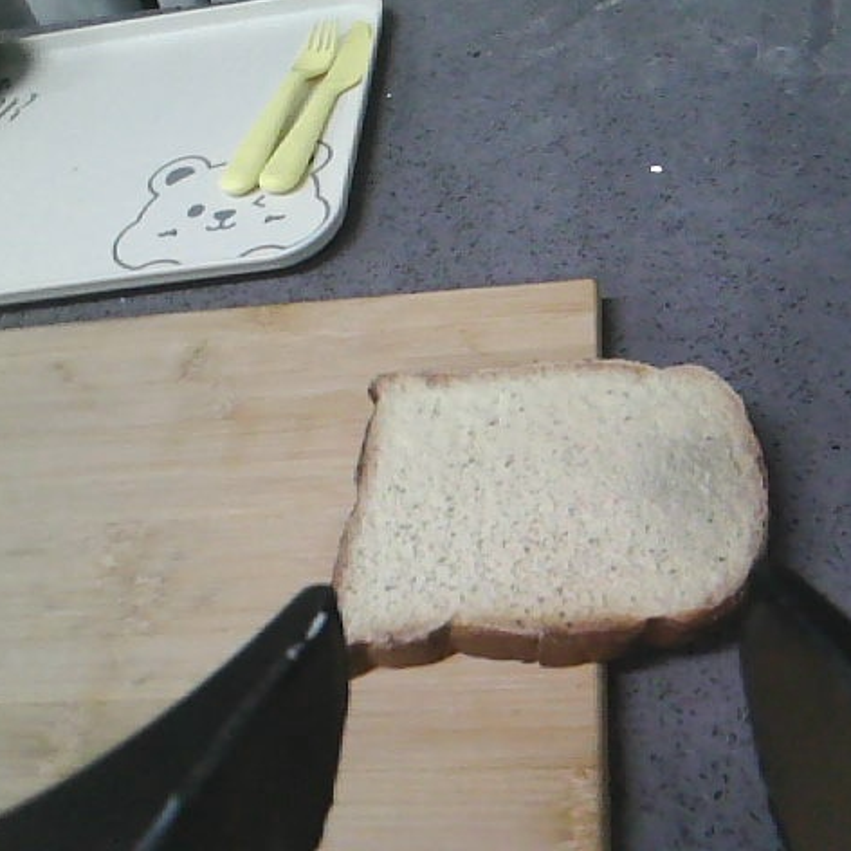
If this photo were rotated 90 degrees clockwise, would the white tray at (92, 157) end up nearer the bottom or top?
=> top
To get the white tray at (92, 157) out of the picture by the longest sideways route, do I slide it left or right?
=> right
